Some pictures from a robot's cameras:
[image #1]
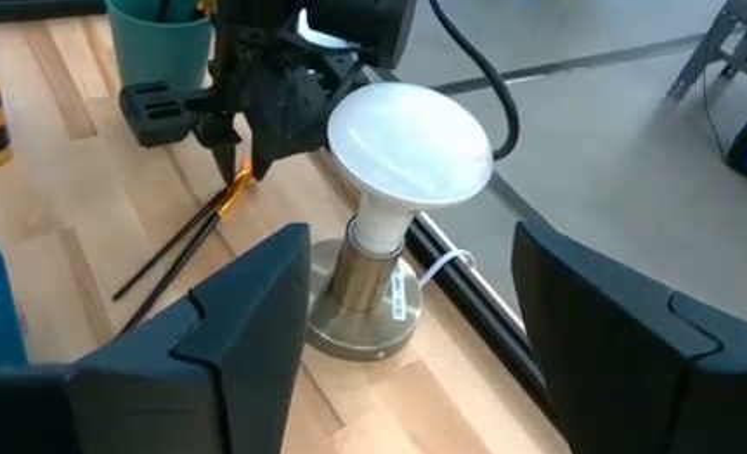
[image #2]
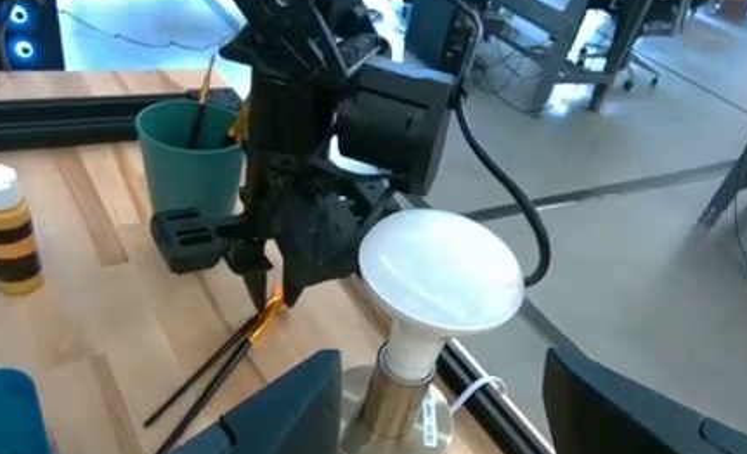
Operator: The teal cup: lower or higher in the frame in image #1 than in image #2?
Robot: higher
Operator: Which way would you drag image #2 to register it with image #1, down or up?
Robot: up
